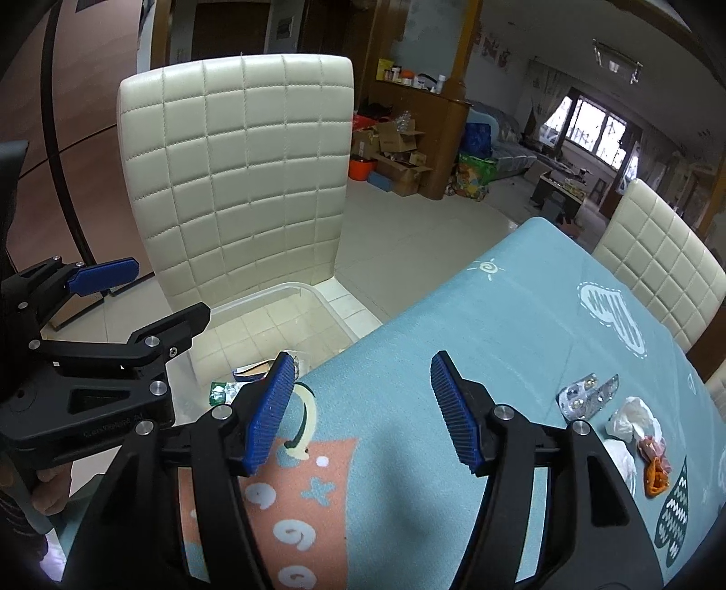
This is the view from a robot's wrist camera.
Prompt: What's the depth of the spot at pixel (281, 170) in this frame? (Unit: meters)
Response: 0.424 m

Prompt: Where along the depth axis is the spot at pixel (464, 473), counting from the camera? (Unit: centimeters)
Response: 14.3 cm

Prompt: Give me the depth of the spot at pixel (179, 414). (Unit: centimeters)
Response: 25.9 cm

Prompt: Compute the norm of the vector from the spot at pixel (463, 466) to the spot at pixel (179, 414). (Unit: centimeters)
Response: 30.8 cm

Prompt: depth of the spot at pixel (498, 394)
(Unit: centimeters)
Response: 18.7 cm

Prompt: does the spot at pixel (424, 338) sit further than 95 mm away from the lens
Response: yes

